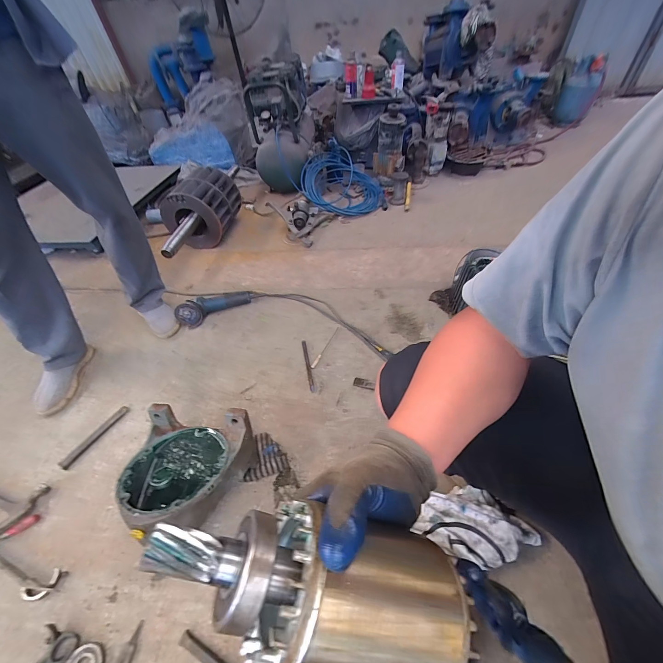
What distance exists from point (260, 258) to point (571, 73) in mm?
2085

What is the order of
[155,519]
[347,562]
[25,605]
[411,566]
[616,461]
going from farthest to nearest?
[25,605], [155,519], [616,461], [411,566], [347,562]

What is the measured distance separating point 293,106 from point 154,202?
99.2 centimetres

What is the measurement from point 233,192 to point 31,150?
0.862 metres

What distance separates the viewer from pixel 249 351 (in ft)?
3.385

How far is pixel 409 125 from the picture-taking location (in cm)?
131.0

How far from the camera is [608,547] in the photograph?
350 millimetres

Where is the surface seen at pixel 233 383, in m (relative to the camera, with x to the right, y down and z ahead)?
(-0.320, 0.169, 0.958)

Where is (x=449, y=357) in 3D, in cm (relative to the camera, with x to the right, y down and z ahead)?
(13.0, 2.9, 32.3)

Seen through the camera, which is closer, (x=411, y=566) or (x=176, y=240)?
(x=411, y=566)

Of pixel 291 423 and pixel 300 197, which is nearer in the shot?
pixel 291 423

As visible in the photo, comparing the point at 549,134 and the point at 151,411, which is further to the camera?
the point at 549,134

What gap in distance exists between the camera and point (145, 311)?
3.645ft

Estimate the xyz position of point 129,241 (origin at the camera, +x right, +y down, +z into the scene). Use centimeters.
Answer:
(-65.0, -29.1, 94.7)

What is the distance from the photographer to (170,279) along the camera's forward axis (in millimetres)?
1279

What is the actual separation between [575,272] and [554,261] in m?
0.019

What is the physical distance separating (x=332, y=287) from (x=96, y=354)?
36.29 inches

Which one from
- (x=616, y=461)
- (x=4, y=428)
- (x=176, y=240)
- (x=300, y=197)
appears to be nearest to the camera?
(x=616, y=461)

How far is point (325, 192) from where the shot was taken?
1580 mm

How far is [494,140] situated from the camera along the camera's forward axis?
1.533 meters

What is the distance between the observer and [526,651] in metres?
0.191

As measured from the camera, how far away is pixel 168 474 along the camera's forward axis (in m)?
0.606

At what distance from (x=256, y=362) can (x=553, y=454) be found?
83.6 centimetres
